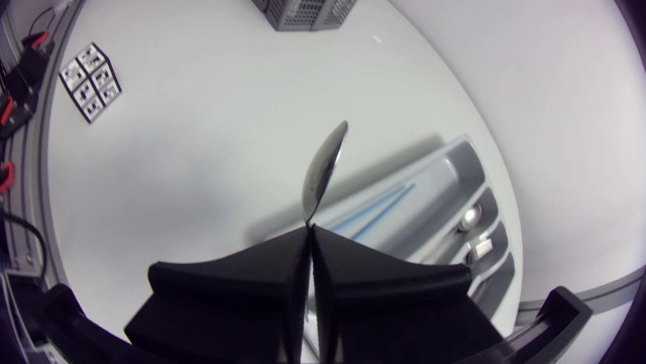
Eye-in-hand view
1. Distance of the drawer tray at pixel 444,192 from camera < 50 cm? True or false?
true
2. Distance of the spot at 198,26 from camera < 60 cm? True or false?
true
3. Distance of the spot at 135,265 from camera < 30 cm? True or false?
true
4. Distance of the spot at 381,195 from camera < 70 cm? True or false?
true
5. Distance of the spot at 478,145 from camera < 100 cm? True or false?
true
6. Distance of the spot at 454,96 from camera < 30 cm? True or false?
false
